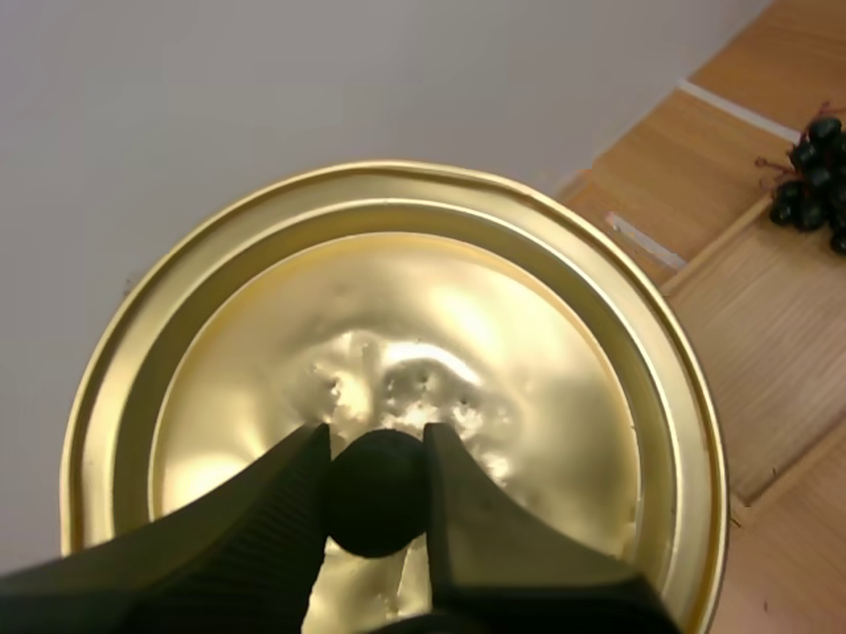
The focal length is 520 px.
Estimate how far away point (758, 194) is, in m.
0.451
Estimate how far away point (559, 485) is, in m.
0.139
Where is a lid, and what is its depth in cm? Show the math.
Location: (362, 297)
Edge pixels: (102, 339), (713, 417)
Size in the image = √((713 - 102)² + (417 - 339)²) = 616 px
Real size ≈ 15.9 cm
Distance = focal length · real size / size in the image = 520 · 15.9 / 616 = 13.4 cm
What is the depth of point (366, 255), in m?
0.148
